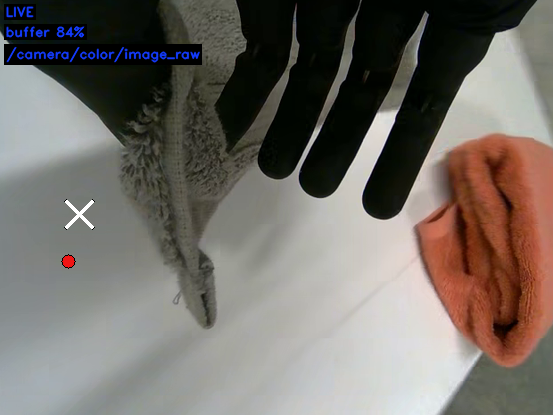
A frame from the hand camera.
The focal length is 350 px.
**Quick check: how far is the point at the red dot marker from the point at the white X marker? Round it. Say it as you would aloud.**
two centimetres

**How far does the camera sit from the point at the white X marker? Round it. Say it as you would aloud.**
seventeen centimetres

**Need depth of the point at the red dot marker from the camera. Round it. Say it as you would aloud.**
seventeen centimetres

